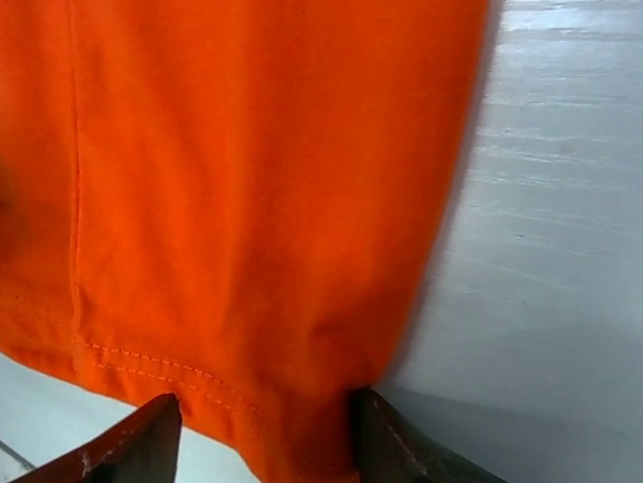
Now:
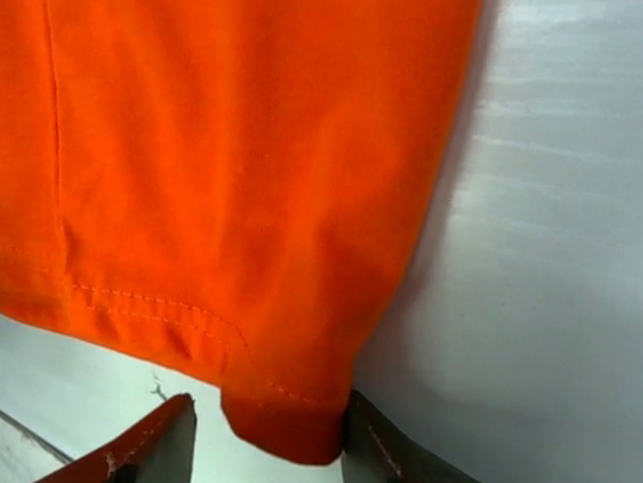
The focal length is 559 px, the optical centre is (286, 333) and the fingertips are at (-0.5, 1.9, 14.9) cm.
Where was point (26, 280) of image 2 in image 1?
[40, 333]
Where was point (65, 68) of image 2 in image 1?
[89, 153]
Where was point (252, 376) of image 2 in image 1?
[256, 436]
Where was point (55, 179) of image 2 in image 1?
[73, 248]
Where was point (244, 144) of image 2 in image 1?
[250, 229]
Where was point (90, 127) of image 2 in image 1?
[109, 206]
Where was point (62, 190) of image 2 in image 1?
[79, 259]
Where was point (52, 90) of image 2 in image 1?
[76, 170]
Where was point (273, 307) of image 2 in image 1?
[274, 376]
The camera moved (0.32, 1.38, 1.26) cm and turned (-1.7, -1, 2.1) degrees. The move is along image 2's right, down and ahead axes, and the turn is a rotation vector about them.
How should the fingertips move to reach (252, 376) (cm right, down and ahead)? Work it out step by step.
Match in image 1: (256, 436)
Lens distortion: small
Without the rotation = (256, 436) rotated by (1.7, 1, -2.1) degrees = (269, 420)
Disparity in y = 420 - 376 = 44 px
Pixels from centre = 420 - 333 = 87 px
Depth = (focal length × move down - pixels from centre × move ahead) / disparity = (559 × 1.38 - 87 × 1.26) / 44 = (771.42 - 109.62) / 44 = 661.8 / 44 = 15.0 cm
Right of the camera = (x - centre x) × depth / focal length = (252 - 286) × 15.0 / 559 = -0.9 cm
Down from the camera = (y - centre y) × depth / focal length = (376 - 333) × 15.0 / 559 = 1.2 cm
From the fingertips = (right, down, depth) - fingertips = (-0.9, 1.2, 15.0) - (-0.5, 1.9, 14.9) = (-0.4, -0.7, 0.1) cm
Between the fingers? maybe
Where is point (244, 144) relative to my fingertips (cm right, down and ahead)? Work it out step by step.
Match in image 1: (250, 229)
Lens distortion: small
Without the rotation = (250, 229) rotated by (1.7, 1, -2.1) degrees = (255, 213)
Disparity in y = 213 - 144 = 69 px
Pixels from centre = 213 - 333 = -120 px
Depth = (focal length × move down - pixels from centre × move ahead) / disparity = (559 × 1.38 - (-120) × 1.26) / 69 = (771.42 - (-151.2)) / 69 = 922.62 / 69 = 13.4 cm
Right of the camera = (x - centre x) × depth / focal length = (244 - 286) × 13.4 / 559 = -1.0 cm
Down from the camera = (y - centre y) × depth / focal length = (144 - 333) × 13.4 / 559 = -4.5 cm
From the fingertips = (right, down, depth) - fingertips = (-1.0, -4.5, 13.4) - (-0.5, 1.9, 14.9) = (-0.5, -6.4, -1.5) cm
Between the fingers? no
